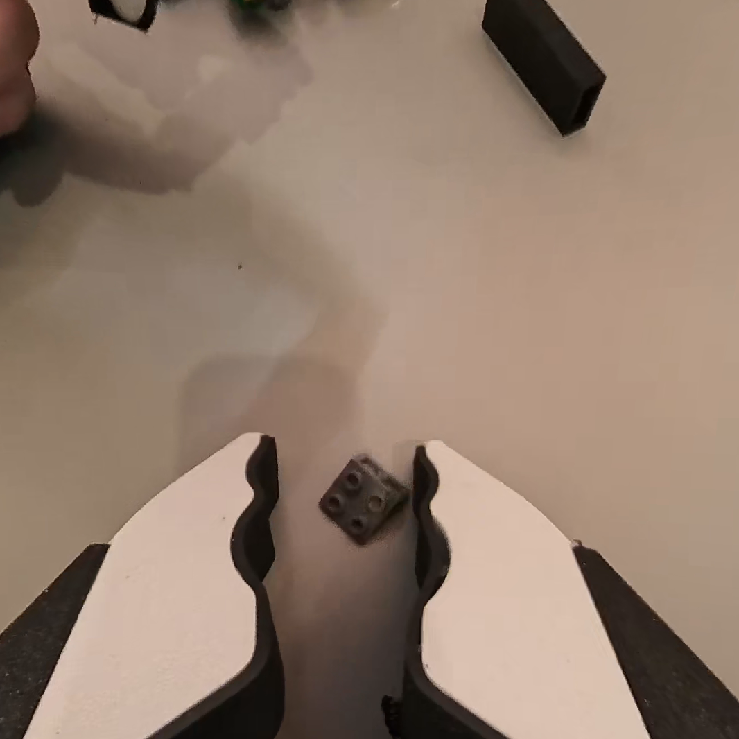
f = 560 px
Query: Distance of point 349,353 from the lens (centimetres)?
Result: Close to 16.1 centimetres.
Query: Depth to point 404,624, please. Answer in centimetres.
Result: Estimated at 12.9 centimetres.
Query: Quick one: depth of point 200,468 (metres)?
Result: The depth is 0.108 metres.
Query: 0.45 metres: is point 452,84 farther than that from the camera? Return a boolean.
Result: False
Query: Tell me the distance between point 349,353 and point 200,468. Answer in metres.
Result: Just about 0.064 metres.
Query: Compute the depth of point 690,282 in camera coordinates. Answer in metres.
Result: Roughly 0.169 metres.
